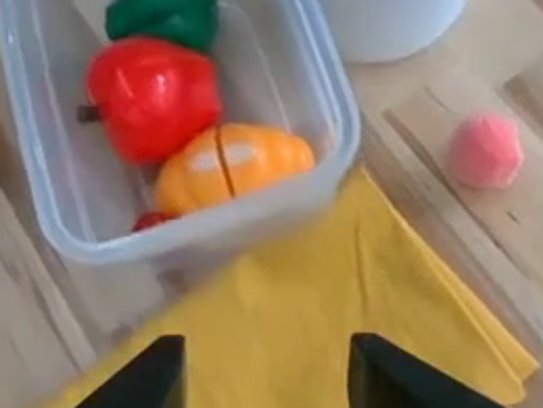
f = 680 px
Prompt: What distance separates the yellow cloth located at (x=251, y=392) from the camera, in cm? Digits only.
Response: 28.8

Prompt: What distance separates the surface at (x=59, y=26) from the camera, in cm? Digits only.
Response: 33.0

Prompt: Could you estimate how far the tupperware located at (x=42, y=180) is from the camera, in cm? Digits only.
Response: 25.1

